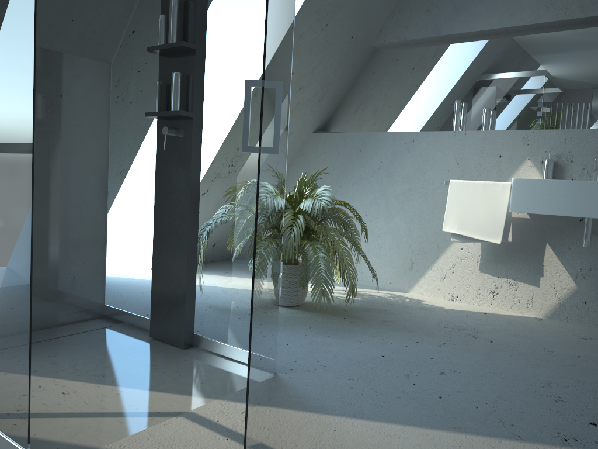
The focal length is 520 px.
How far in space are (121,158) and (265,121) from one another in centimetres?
182

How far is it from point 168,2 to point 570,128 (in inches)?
103

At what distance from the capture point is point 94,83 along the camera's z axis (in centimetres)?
270

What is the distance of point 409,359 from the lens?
242 centimetres

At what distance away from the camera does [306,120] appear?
14.0 feet

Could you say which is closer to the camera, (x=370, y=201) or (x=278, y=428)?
(x=278, y=428)

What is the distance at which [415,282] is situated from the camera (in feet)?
12.9

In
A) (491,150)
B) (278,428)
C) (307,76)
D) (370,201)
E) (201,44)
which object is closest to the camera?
(278,428)

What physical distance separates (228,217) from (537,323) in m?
2.15

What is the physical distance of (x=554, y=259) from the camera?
3350 millimetres

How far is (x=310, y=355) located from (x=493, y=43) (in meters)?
2.62

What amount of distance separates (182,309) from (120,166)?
0.88 m

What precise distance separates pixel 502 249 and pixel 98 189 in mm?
2606

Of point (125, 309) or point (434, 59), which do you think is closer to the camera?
point (125, 309)

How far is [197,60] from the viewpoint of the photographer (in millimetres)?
2297

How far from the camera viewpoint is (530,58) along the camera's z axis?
351 centimetres

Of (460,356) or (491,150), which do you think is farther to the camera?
(491,150)

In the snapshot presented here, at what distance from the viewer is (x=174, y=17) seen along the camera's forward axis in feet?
7.49

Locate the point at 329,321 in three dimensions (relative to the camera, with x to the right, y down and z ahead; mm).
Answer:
(175, 563, 3019)

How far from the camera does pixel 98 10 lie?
2.52 metres

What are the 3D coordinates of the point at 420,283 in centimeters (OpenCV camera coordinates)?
(92, 44, 391)

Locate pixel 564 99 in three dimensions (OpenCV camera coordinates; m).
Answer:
(1.74, -0.82, 3.40)

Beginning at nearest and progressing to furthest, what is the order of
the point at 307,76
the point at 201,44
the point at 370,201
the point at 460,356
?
1. the point at 201,44
2. the point at 460,356
3. the point at 307,76
4. the point at 370,201
